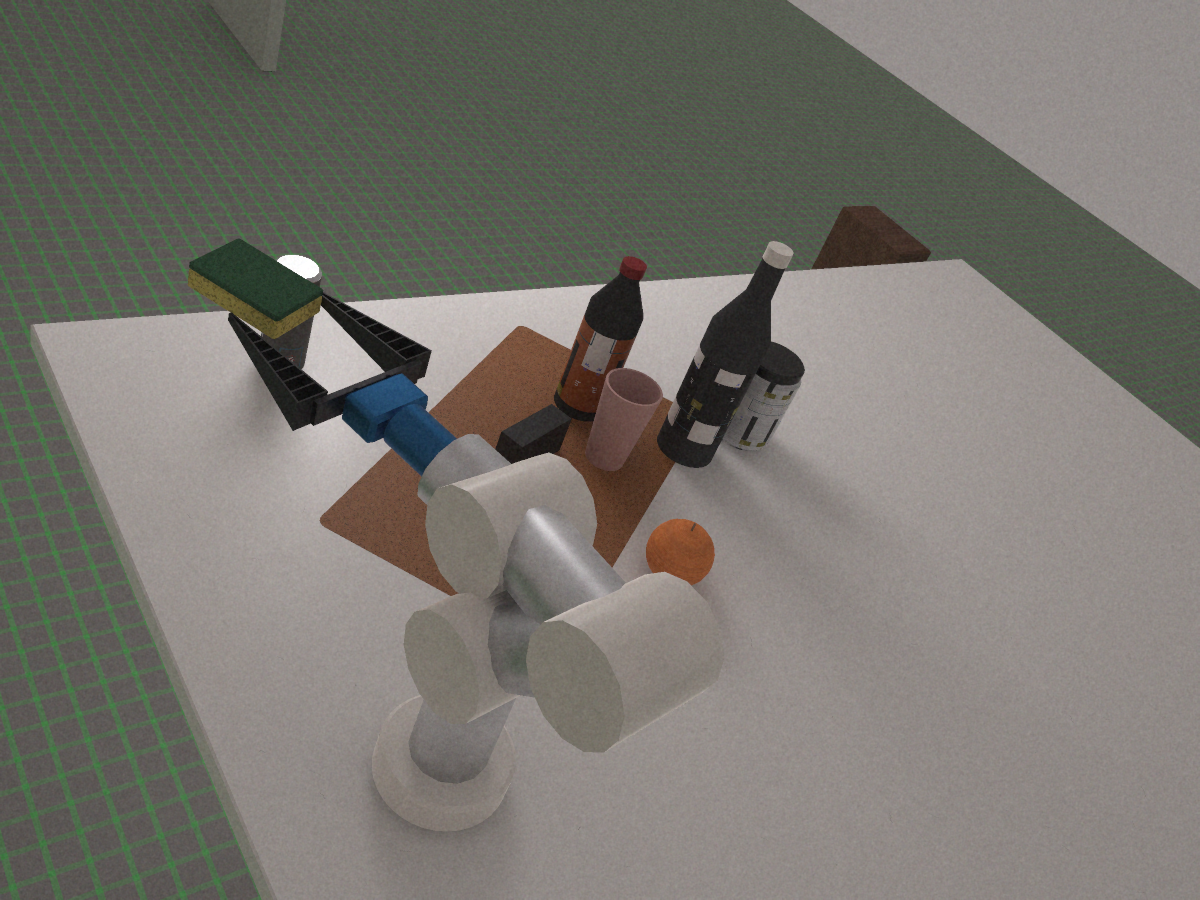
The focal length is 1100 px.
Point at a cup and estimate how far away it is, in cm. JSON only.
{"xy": [621, 417], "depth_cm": 126.5}
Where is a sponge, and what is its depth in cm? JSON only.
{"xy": [255, 288], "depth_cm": 93.4}
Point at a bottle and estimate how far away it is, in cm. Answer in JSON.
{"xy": [602, 341], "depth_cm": 131.2}
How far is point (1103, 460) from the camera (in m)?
1.756
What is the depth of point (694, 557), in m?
1.165
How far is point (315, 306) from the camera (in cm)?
96.4
